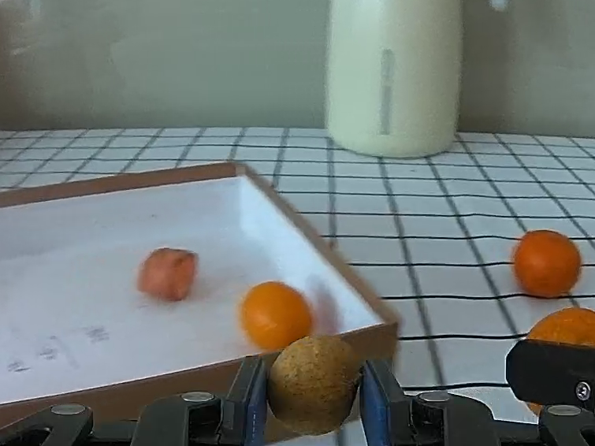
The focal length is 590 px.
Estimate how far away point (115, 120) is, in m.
0.688
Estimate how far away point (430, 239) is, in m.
0.404
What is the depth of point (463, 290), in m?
0.340
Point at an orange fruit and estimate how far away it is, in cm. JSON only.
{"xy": [273, 310], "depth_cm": 26.6}
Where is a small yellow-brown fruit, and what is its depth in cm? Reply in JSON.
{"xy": [313, 377], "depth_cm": 13.5}
